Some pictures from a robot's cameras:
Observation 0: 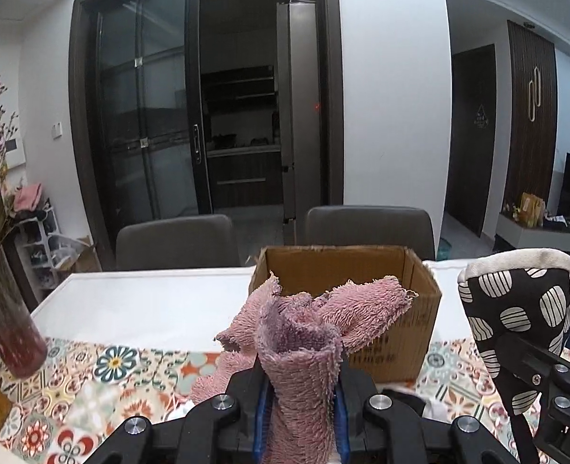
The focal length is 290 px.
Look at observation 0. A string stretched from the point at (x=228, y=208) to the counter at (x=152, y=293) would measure 298.3 cm.
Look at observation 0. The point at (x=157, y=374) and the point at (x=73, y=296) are 44.7 cm apart.
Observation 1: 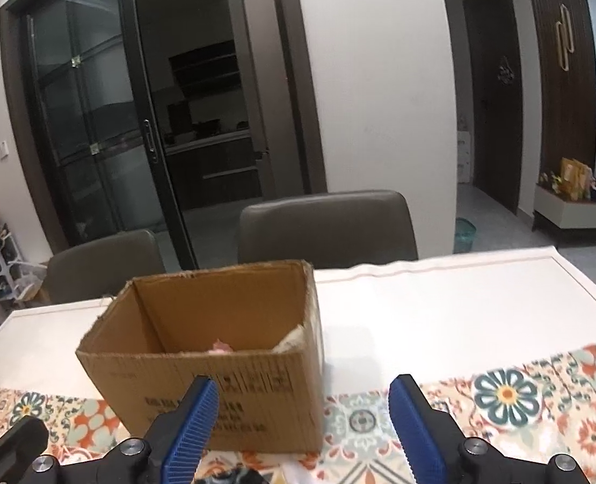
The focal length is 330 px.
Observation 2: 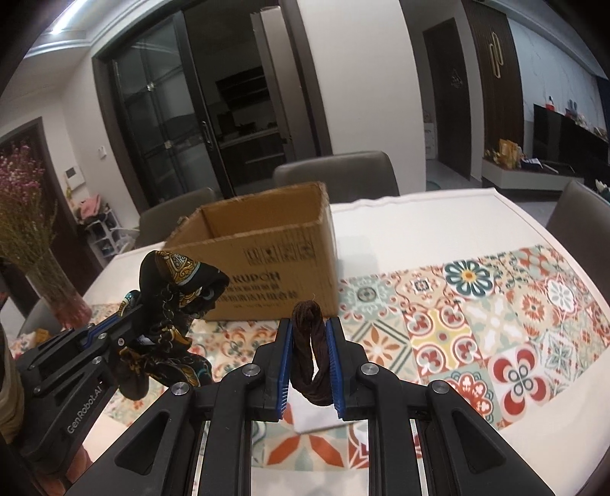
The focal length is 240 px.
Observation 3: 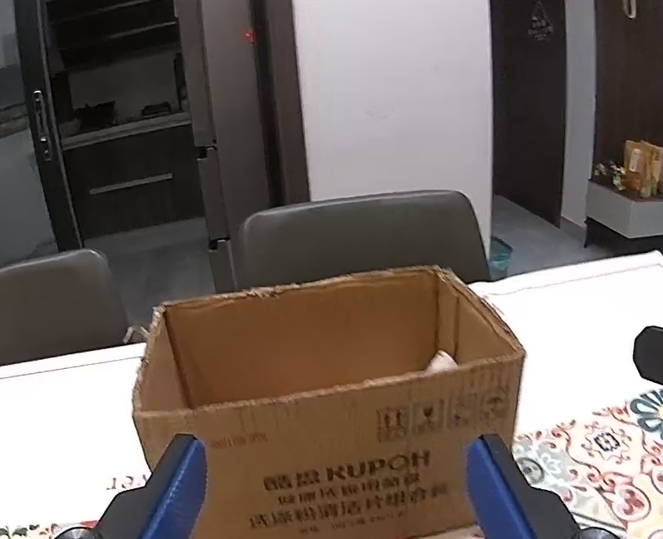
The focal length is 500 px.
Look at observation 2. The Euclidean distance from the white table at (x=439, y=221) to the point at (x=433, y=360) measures 34.1 cm.
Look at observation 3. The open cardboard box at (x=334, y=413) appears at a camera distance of 26.4 cm.
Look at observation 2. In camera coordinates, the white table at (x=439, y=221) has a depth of 46.7 cm.
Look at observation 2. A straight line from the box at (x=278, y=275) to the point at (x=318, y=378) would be 19.2 cm long.
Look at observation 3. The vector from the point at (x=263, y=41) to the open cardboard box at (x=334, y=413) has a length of 131.3 cm.
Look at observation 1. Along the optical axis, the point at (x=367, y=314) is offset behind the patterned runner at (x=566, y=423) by 25.0 cm.
